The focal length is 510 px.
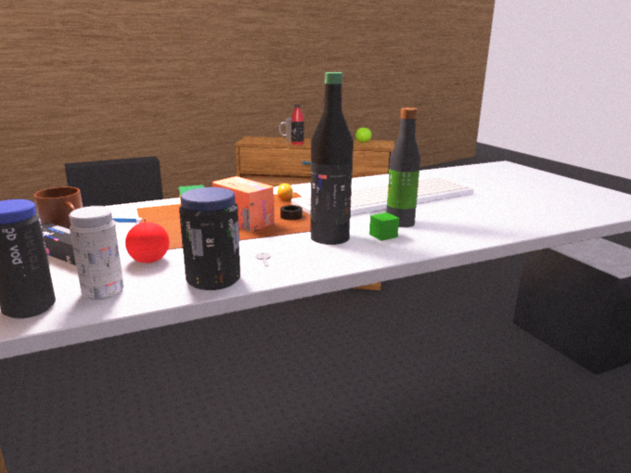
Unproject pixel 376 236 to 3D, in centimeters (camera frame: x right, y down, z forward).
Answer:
(11.6, -0.1, 97.8)

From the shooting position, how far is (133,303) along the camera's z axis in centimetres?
72.3

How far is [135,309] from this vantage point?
708 millimetres

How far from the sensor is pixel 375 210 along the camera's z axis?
3.696 feet

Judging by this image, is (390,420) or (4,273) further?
(390,420)

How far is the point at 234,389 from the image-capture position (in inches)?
74.47

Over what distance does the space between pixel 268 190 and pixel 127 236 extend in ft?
0.955

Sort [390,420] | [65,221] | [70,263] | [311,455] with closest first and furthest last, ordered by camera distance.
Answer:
[70,263], [65,221], [311,455], [390,420]

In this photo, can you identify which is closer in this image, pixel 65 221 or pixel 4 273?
pixel 4 273

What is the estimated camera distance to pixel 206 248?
735 millimetres

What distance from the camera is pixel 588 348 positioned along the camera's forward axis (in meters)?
2.027

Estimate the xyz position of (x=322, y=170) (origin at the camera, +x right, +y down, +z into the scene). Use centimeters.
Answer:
(1.2, -11.7, 89.9)

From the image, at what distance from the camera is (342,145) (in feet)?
2.899

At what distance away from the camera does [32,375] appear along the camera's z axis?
76.51 inches

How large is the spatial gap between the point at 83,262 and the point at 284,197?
0.552m

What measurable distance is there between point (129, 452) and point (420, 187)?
3.986ft

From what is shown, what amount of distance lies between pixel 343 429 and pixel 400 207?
98.6cm
